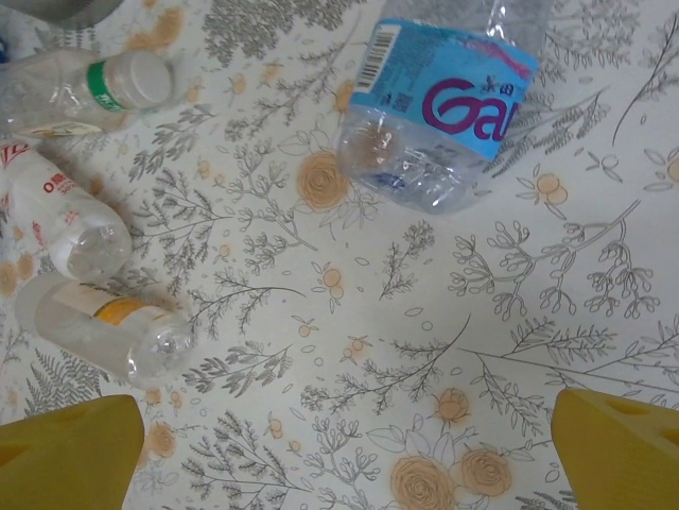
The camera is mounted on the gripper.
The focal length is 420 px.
Which direction, right or left, would a robot push the orange-labelled bottle at (x=106, y=325) to get it to the blue-labelled bottle at (x=440, y=101)?
Options: right | left
right
To get the blue-labelled bottle at (x=440, y=101) to the orange-labelled bottle at (x=106, y=325), which way does it have to go in the frame: down or up?
Options: up | down
down
Look at the blue-labelled bottle at (x=440, y=101). Is the orange-labelled bottle at (x=106, y=325) farther from the camera than that, or closer?
Options: farther | closer
farther
